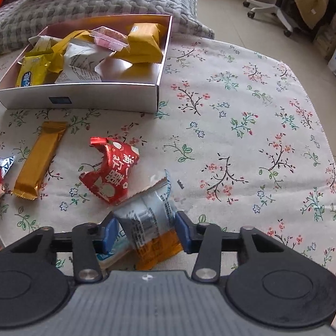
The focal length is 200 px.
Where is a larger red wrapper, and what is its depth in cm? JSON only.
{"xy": [111, 179], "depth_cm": 17.1}
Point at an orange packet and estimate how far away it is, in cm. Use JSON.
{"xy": [156, 249], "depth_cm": 13.9}
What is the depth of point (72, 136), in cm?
22.2
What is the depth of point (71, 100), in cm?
22.4
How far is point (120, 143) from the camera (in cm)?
19.2
